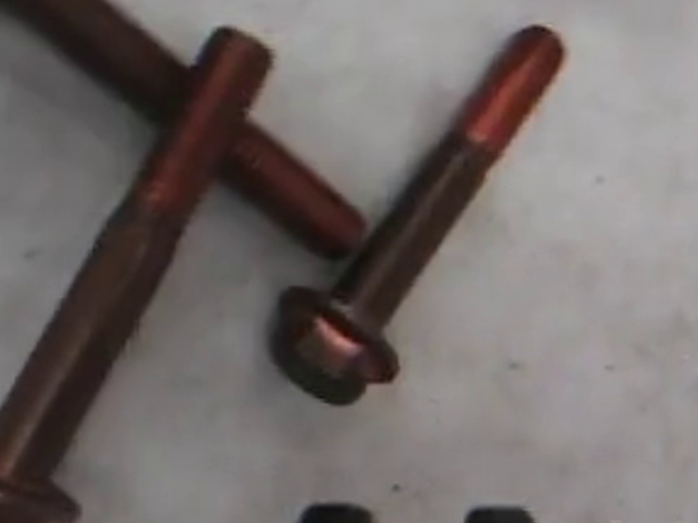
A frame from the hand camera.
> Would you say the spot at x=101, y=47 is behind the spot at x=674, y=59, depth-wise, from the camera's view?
nope
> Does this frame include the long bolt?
yep
